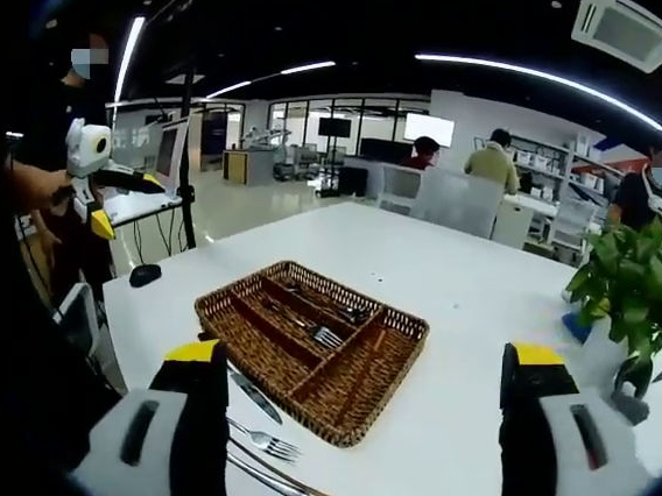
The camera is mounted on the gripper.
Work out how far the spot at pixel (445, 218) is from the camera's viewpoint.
1.13 meters

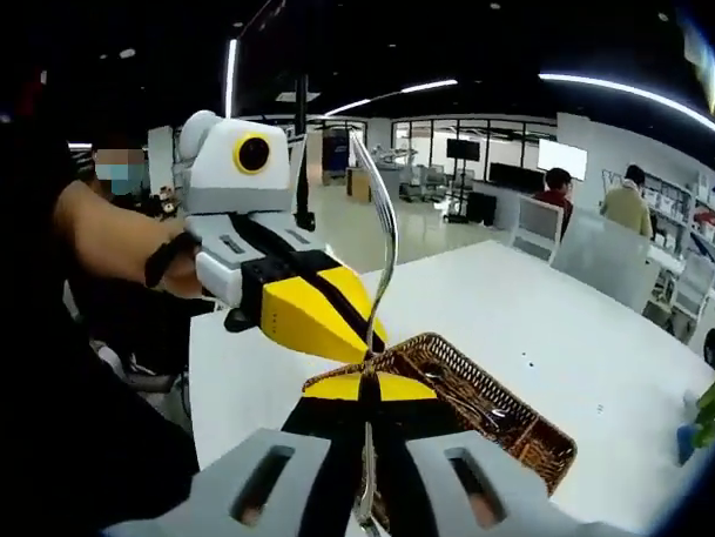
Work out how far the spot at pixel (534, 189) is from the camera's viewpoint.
3.69 meters

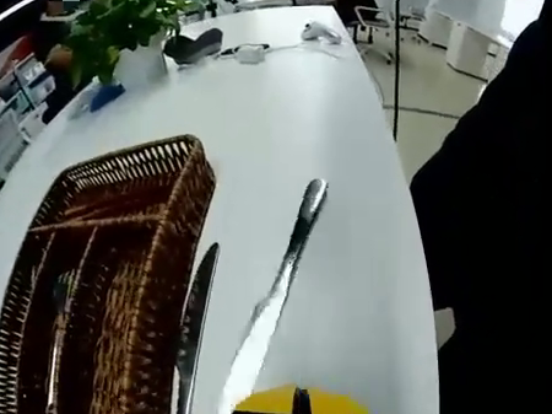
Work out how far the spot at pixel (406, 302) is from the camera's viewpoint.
0.16 meters

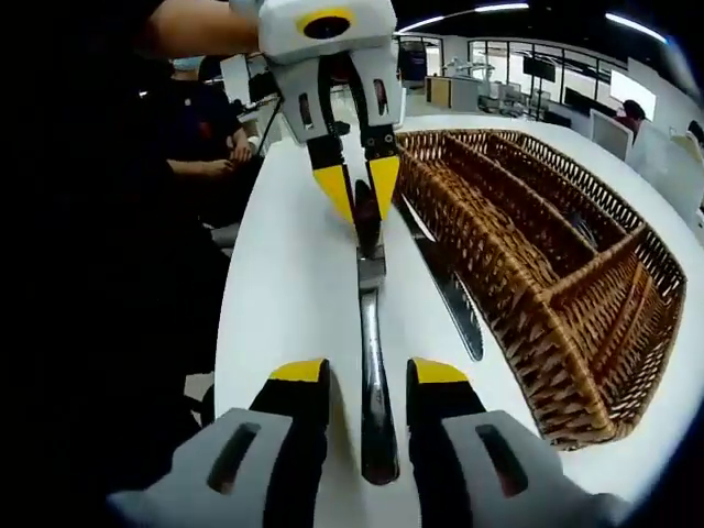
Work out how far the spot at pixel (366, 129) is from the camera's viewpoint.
0.14 meters

